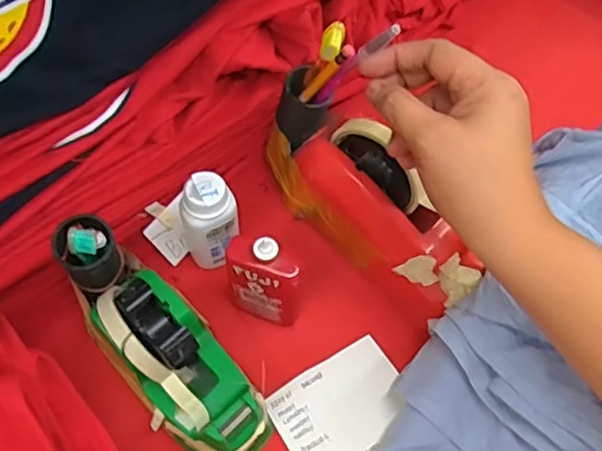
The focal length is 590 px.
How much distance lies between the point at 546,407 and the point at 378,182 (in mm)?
201

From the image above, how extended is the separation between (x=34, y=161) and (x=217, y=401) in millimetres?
226

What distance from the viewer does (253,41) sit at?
0.474 meters

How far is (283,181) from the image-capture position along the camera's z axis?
21.20 inches

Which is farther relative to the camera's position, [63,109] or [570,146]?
[570,146]

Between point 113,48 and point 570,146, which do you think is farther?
point 570,146

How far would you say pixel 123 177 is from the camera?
1.571ft

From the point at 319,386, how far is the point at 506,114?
25.3 centimetres

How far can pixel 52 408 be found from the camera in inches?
16.28

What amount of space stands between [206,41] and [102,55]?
0.078 m

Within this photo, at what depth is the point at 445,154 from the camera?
1.099 ft

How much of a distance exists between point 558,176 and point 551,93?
245 millimetres

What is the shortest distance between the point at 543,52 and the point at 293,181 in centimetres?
37.9

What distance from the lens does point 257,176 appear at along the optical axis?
1.869ft

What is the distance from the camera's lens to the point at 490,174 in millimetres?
331

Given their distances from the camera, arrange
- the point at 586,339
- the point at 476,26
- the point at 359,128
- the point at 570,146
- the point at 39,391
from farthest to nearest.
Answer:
the point at 476,26 → the point at 570,146 → the point at 359,128 → the point at 39,391 → the point at 586,339

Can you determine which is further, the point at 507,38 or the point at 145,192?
the point at 507,38

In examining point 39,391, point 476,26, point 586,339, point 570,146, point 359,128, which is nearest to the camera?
point 586,339

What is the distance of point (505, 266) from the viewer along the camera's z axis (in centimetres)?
33.6

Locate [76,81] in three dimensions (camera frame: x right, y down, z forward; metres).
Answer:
(-0.166, -0.107, 0.431)

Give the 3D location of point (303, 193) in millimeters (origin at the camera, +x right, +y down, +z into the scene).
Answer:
(2, -28, 519)

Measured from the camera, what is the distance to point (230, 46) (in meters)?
0.461

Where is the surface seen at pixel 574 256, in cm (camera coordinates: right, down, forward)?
(14.5, 1.6, 32.0)
